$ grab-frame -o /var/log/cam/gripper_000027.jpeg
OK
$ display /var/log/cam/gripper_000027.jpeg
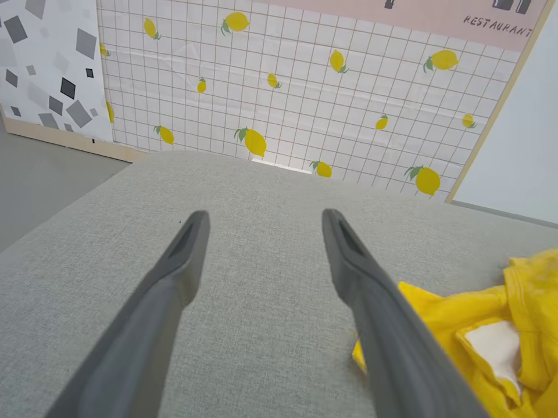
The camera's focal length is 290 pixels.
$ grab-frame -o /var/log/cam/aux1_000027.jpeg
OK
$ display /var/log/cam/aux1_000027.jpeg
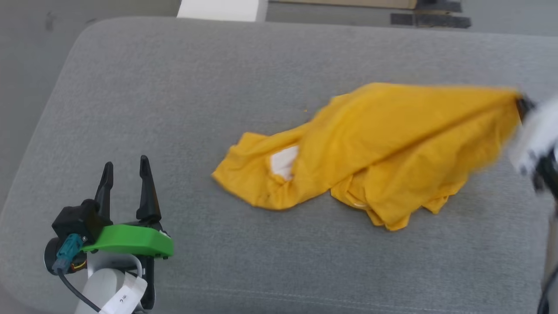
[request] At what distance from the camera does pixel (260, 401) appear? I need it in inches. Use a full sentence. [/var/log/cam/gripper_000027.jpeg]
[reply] The distance from the camera to pixel (260, 401) comes out to 7.2in.
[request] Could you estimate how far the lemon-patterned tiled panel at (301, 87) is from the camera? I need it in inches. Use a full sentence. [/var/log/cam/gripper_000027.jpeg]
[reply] Seen from the camera, the lemon-patterned tiled panel at (301, 87) lies at a depth of 34.0in.
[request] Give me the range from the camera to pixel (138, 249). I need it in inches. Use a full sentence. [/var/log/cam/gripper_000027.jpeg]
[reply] Measured from the camera, pixel (138, 249) is 10.7in away.
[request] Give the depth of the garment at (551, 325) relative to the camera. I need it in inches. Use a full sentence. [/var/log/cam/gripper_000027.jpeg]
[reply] The garment at (551, 325) sits 8.3in from the camera.
